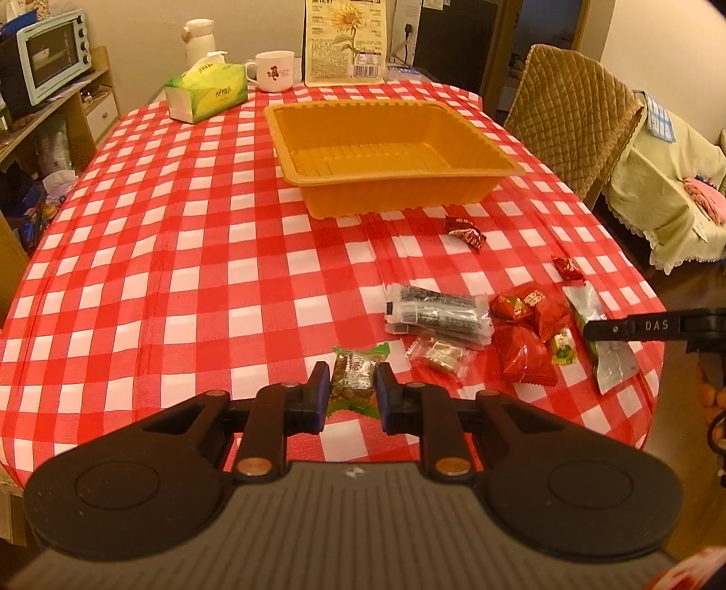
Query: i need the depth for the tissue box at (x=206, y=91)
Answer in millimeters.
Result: 489 mm or so.
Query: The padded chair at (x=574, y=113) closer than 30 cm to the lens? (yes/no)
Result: no
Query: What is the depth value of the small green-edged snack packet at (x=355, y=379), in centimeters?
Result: Estimated at 13.9 cm.
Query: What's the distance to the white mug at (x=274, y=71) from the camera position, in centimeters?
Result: I'd estimate 58.0 cm.
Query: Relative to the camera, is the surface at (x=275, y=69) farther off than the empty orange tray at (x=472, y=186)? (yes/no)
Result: yes
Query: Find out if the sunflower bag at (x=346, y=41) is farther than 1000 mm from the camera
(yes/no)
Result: no
